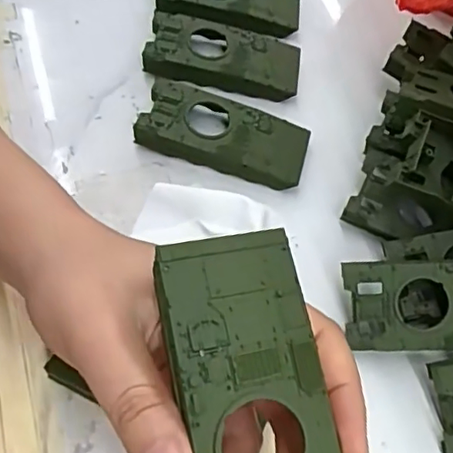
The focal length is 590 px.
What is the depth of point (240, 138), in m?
0.360
